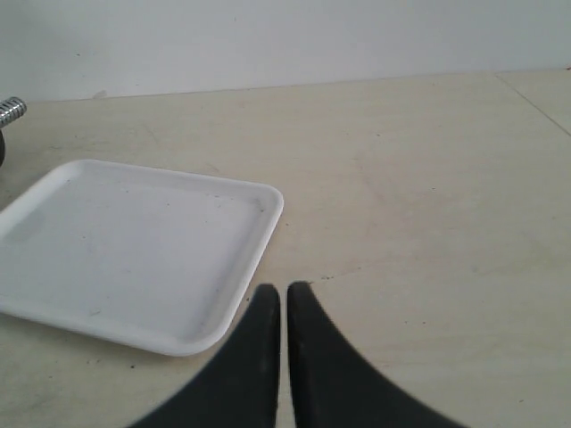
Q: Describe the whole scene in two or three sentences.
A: A pale wooden tabletop fills most of the view, with an empty white tray on the left and a plain light wall behind. Two dark gripper fingers reach up from the bottom edge, close together. At the far left edge, part of a dark object with a ridged, metallic-looking piece is just visible.
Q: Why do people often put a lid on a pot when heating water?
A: A lid keeps the heat in, so the water boils sooner.
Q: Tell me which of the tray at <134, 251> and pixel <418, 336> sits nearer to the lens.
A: Closer: pixel <418, 336>
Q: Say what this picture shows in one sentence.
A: A shallow, empty white tray with rounded corners sits on a pale wooden surface, with the dark tips of a gripper at the bottom of the view.
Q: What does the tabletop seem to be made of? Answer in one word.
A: Wood
